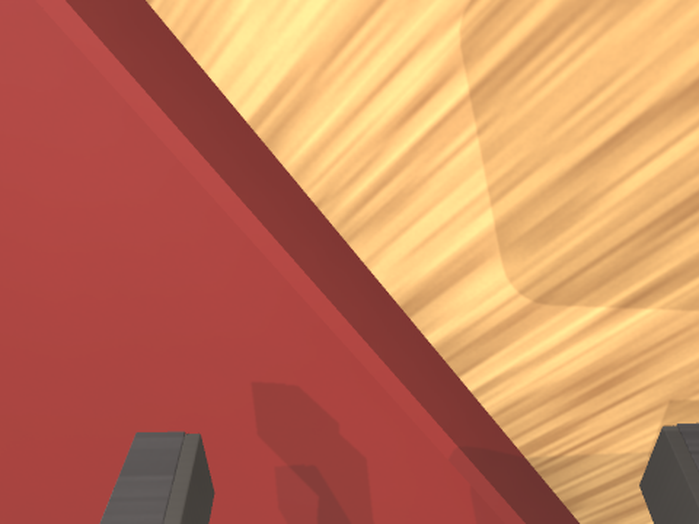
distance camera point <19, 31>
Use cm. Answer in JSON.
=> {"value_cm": 9.5}
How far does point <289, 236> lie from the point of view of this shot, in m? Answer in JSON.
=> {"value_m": 0.095}
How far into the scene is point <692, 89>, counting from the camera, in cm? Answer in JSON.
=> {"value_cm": 8.2}
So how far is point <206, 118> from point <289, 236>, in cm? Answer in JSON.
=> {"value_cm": 1.9}
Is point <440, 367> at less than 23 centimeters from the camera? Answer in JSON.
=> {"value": true}
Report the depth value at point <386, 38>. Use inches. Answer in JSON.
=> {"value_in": 3.4}
